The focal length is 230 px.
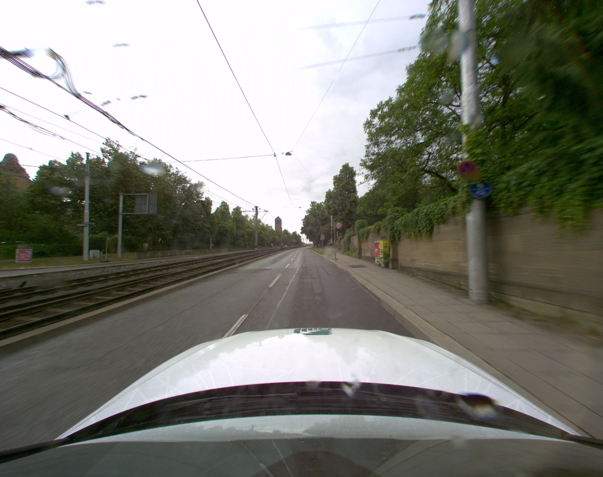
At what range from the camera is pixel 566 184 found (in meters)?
3.39

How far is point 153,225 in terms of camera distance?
108ft

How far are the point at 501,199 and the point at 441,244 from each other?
2.79m

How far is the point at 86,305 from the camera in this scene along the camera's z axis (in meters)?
7.00

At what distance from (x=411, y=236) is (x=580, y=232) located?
6.01m

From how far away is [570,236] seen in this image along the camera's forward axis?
11.5ft

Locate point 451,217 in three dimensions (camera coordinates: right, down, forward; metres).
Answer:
(4.37, -0.60, 6.61)

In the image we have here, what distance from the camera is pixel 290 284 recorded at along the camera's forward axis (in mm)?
8390

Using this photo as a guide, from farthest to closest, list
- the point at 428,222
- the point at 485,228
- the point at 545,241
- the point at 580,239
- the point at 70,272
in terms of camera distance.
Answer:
the point at 70,272 → the point at 428,222 → the point at 485,228 → the point at 545,241 → the point at 580,239

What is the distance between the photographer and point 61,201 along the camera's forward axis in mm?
26078

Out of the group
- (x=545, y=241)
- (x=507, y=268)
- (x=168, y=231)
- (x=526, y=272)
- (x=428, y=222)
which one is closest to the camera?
(x=545, y=241)

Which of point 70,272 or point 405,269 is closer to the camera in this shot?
point 405,269

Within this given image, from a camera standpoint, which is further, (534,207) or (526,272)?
(526,272)

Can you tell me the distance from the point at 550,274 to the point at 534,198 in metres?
1.30

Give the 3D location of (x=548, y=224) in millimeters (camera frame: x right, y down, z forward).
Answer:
(4202, -227, 3813)

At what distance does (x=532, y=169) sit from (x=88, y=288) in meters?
12.7

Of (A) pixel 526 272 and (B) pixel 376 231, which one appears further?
(B) pixel 376 231

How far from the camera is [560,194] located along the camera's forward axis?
352 cm

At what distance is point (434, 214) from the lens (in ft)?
23.9

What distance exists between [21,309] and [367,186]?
14.4 m

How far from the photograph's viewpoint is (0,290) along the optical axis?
8648mm

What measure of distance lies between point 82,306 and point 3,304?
7.59ft

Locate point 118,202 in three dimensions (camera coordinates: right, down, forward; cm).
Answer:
(-2066, -401, 2718)
